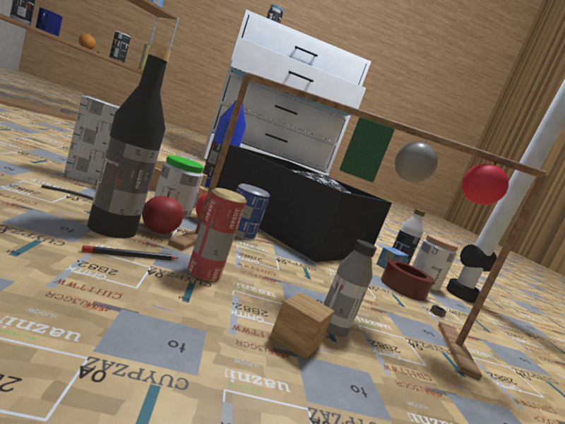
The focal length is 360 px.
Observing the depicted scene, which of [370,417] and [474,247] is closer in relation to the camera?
[370,417]

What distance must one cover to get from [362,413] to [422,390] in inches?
4.93

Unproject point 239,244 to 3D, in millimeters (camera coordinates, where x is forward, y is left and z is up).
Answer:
(747, 91, -67)

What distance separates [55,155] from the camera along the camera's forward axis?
2.996 ft

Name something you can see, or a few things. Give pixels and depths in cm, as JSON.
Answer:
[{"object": "ball", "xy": [485, 184], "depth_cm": 54.0}, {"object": "bottle", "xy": [410, 234], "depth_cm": 99.8}, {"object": "jar", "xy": [436, 258], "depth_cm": 90.0}, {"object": "can", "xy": [216, 234], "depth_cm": 51.0}]

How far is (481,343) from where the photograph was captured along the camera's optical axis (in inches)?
26.85

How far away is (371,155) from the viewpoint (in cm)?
57.5

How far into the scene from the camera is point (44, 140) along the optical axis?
1.033m

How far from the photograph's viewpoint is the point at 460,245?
2.118 metres

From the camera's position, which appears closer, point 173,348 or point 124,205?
point 173,348

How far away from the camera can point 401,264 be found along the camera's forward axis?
0.879 m

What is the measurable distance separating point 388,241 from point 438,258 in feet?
1.676

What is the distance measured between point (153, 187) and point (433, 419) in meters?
0.776

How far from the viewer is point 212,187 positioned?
66.3 centimetres

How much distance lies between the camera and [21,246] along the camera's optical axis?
44.7 centimetres

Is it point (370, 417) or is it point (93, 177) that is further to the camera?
point (93, 177)

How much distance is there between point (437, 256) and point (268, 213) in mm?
440

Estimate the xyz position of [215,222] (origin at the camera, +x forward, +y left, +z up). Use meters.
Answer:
(0.507, 0.096, -0.016)
